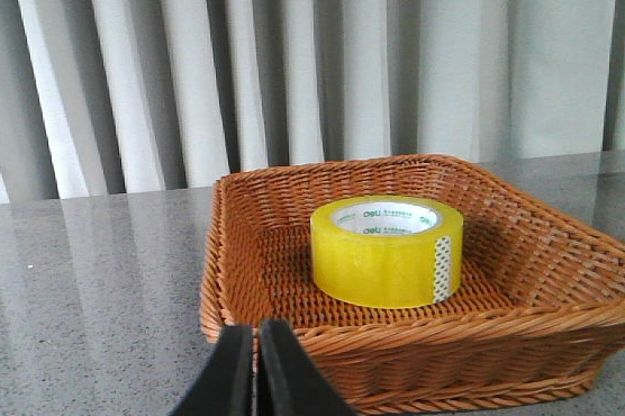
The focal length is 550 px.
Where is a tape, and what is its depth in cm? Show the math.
Pixel: (386, 250)
Endpoints: (311, 251), (461, 251)
Size in pixels = 461 − 311 = 150 px
Actual size ≈ 10.8 cm
Distance from the camera = focal length × actual size / size in pixels = 550 × 10.8 / 150 = 39.6 cm
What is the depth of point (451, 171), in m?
0.536
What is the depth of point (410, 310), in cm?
38.9
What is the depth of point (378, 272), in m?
0.382
